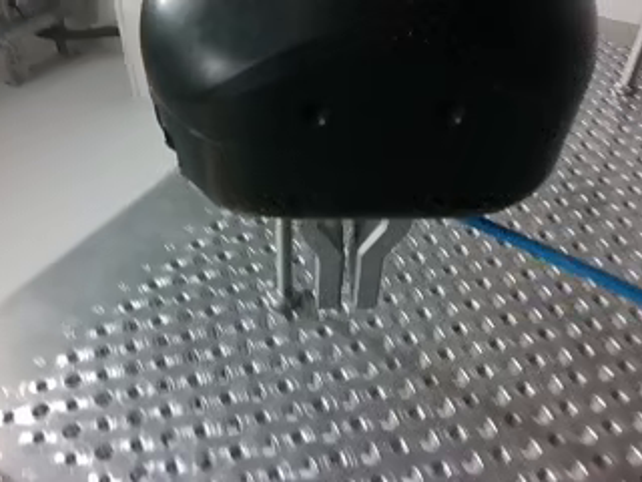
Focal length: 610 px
Query: Which lies at the greater depth: the spot at pixel column 29, row 250 or the spot at pixel column 245, row 398?
Result: the spot at pixel column 29, row 250
Query: Is it more than 40 centimetres from the camera to the spot at pixel column 263, row 450?
Result: nope
Query: Camera distance of the spot at pixel column 610, row 272 in centimetres? Roughly is fine. Say it as you would aloud.
Result: thirty-seven centimetres
Query: distance from camera to the spot at pixel column 253, row 270 in centimetres? Roughly is fine. Say it as you would aloud.
Result: thirty-six centimetres
Query: How far do you reckon the spot at pixel column 65, row 242 is from the spot at pixel column 263, row 450 in centimetres? Roughly is fine. Say it as you would aloud.
Result: one hundred twenty-seven centimetres
